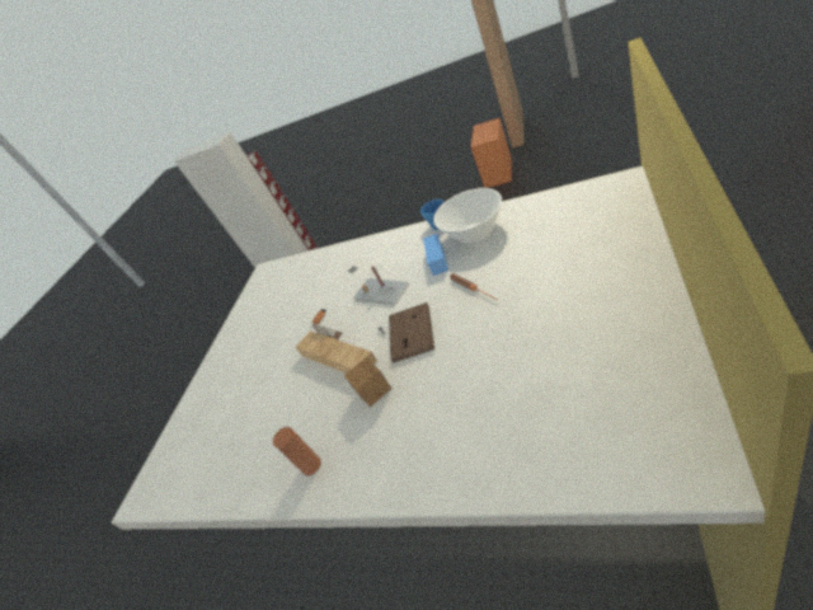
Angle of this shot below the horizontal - 37 degrees
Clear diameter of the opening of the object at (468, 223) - 0.14 meters
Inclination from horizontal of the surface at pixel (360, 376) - 1 degree
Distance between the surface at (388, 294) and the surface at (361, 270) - 0.15 meters
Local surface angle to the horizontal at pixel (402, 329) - 0 degrees
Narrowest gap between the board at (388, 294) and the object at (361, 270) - 0.01 meters
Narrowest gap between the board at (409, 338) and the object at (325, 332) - 0.11 meters
